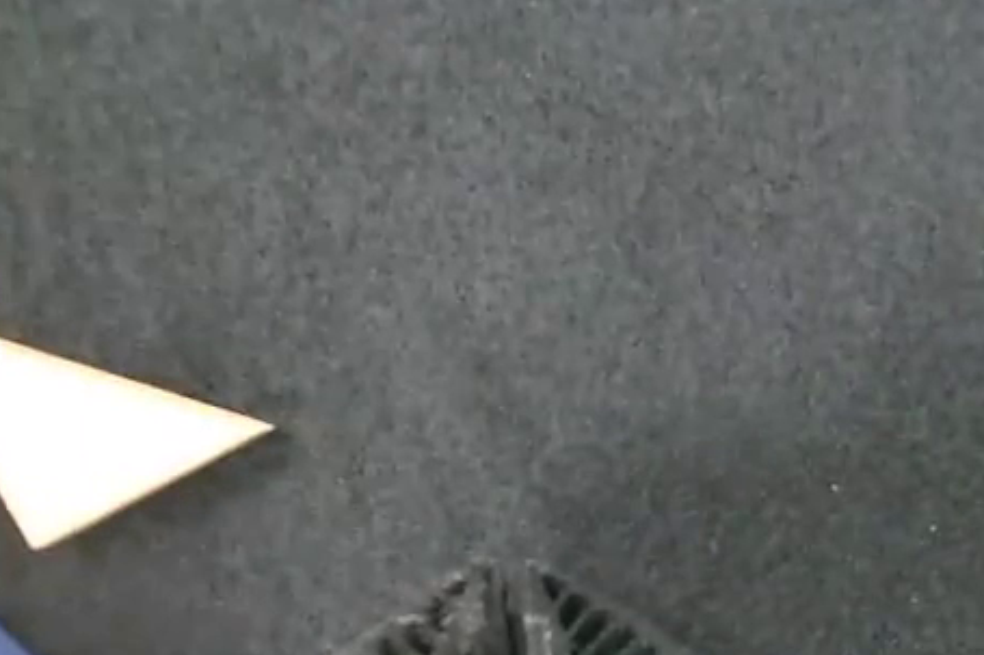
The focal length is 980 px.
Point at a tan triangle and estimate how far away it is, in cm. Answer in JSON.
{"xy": [59, 444], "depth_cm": 13.2}
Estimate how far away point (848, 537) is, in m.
0.137
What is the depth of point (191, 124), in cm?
13.6
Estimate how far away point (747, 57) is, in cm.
13.4
